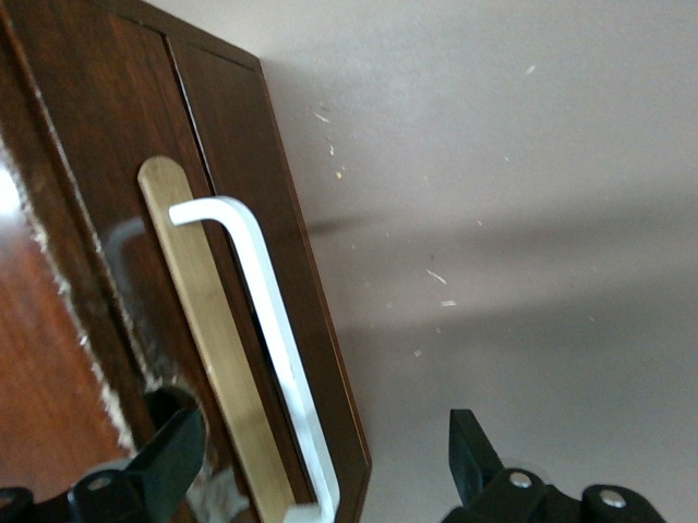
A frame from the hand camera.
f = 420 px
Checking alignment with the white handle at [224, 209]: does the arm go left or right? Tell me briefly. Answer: The white handle at [224, 209] lies to the gripper's left.
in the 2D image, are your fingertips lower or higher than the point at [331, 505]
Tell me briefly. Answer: In the 2D image, the fingertips appear higher than the point at [331, 505].
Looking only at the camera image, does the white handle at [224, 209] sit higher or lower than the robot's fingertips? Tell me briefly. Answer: In the camera image, the white handle at [224, 209] appears higher than the robot's fingertips.
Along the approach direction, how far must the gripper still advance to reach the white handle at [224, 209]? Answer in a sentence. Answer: Counting only the direction the gripper points, the white handle at [224, 209] is ahead of the jaw tips by 0.011 m.
